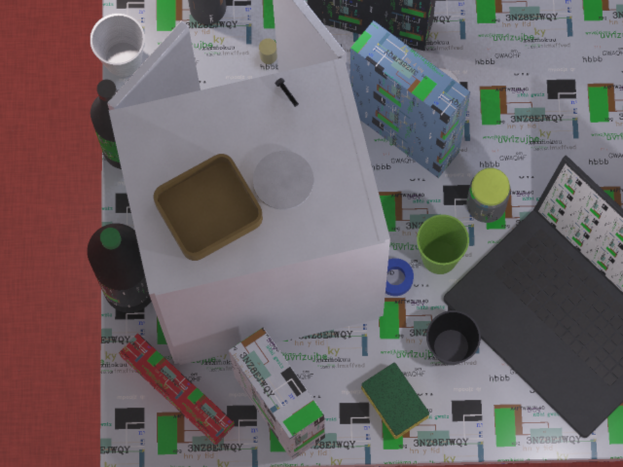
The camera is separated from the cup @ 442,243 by three hundred forty-eight centimetres.
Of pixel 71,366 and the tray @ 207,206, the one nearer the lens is the tray @ 207,206.
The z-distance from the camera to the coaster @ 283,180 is three hundred one centimetres.
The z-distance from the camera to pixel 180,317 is three hundred thirteen centimetres.
